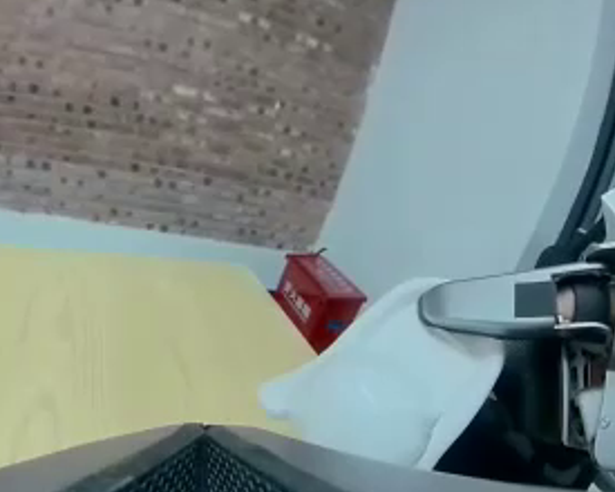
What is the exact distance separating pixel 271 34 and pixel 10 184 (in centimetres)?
143.2

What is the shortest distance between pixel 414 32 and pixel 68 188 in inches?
74.00

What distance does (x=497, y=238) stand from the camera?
124.8 cm

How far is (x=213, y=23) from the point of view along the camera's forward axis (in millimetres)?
1331

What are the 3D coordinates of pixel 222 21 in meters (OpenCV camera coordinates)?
(-0.323, -1.024, 1.345)

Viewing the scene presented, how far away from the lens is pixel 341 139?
1908 millimetres

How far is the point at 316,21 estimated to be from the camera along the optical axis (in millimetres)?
1560

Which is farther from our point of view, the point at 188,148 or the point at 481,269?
the point at 188,148

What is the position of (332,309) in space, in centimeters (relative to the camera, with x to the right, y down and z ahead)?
(9.2, 22.8, 123.4)

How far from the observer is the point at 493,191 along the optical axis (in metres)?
1.284

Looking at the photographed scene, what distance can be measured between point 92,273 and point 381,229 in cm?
147.6

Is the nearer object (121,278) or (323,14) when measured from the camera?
(121,278)

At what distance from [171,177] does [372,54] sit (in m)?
1.276

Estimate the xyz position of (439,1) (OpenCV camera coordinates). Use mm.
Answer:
(705, -1164, 1493)

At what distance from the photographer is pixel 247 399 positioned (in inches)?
13.33

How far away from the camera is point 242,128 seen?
1.605 m

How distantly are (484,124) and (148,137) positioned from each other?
1423 millimetres

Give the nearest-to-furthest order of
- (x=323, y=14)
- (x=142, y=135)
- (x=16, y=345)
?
(x=16, y=345)
(x=142, y=135)
(x=323, y=14)

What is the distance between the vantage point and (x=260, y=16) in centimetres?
142.0

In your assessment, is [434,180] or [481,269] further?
[434,180]

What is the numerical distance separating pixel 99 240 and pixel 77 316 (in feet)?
4.430

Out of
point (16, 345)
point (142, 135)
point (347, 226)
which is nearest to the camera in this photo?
point (16, 345)

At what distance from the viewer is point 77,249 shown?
1.413 m
